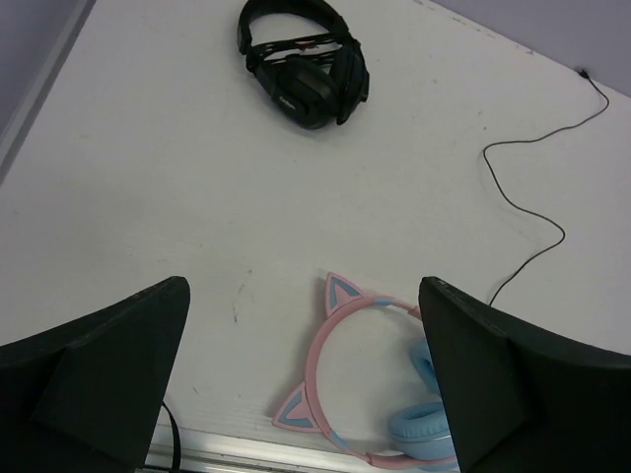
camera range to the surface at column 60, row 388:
7.6 cm
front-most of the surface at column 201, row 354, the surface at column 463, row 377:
the surface at column 463, row 377
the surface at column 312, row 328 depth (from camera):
44.1 cm
